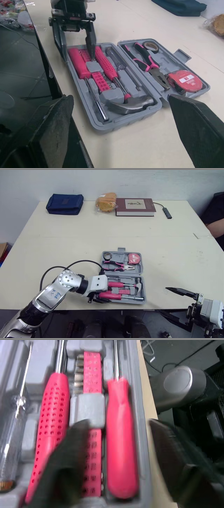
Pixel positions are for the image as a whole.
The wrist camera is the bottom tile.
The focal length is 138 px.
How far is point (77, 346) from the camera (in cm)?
13.1
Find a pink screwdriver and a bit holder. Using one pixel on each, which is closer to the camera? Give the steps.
Pink screwdriver: at (121, 455), depth: about 8.7 cm
Bit holder: at (92, 382), depth: about 11.9 cm
Compare the depths: 8.7 < 11.9
Closer to the camera: pink screwdriver
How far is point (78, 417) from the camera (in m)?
0.10
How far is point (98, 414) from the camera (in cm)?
10.6
